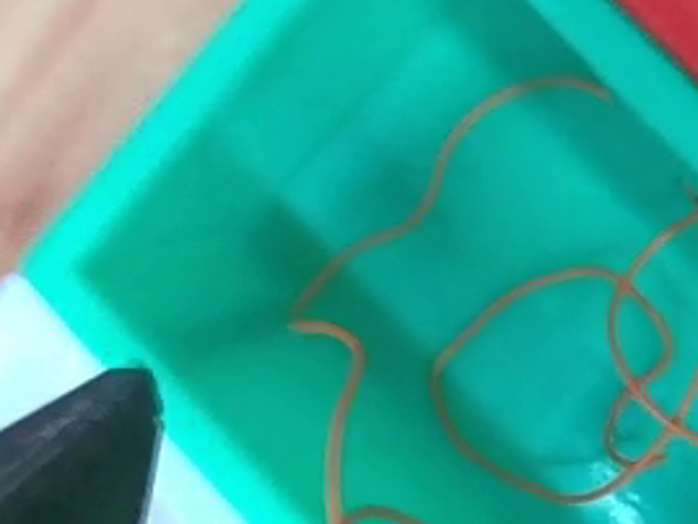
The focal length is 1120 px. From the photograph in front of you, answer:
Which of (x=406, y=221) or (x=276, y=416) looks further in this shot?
(x=406, y=221)

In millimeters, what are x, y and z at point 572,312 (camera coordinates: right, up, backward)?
(56, -13, -276)

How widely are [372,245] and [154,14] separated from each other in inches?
3.45

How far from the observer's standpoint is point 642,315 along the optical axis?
0.888ft

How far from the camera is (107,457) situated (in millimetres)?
135

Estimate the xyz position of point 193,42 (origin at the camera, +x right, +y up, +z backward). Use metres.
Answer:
(-0.041, 0.059, -0.306)

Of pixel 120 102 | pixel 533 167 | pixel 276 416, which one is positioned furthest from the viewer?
pixel 120 102

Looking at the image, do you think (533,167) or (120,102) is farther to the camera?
(120,102)

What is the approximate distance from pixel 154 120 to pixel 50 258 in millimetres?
37

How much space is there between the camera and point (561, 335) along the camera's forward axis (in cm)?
27.8

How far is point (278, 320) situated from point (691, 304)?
0.102 meters

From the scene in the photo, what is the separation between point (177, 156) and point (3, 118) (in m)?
0.123

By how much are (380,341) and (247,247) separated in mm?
42

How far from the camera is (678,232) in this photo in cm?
26.5

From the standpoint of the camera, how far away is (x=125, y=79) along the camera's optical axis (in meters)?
0.314

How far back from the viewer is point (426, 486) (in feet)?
0.884

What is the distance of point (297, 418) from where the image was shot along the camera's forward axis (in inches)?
9.91

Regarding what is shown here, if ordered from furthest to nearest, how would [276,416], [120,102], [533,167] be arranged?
[120,102], [533,167], [276,416]

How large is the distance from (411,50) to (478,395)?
3.50 inches

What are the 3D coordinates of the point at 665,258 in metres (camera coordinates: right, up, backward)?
(0.077, 0.001, -0.267)

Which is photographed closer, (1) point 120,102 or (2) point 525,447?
(2) point 525,447

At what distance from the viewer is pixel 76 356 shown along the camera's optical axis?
0.236 meters

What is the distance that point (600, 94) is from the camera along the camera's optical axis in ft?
0.869
